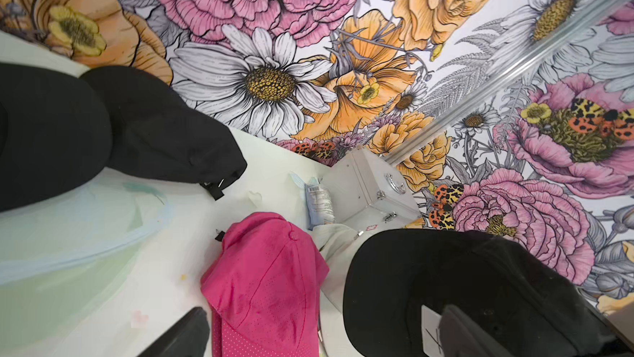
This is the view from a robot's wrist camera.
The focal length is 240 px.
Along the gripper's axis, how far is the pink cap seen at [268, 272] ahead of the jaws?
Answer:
Approx. 0.197 m.
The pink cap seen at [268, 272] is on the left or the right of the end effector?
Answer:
Left.
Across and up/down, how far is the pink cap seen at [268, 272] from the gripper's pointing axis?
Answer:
0.085 m to the left / 0.178 m down.
